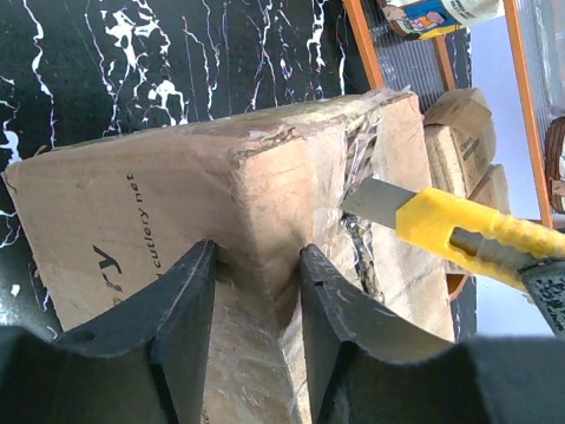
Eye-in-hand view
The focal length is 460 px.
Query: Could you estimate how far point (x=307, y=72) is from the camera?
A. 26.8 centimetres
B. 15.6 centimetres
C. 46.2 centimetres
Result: C. 46.2 centimetres
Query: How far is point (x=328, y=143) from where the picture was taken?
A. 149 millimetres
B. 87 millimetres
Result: A. 149 millimetres
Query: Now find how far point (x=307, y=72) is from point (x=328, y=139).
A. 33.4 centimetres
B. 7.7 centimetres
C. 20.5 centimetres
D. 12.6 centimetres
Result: A. 33.4 centimetres
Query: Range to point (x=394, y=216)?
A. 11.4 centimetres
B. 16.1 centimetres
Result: B. 16.1 centimetres
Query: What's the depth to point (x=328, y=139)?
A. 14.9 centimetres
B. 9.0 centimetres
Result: A. 14.9 centimetres
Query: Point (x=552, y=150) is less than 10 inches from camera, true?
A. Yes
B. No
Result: B. No
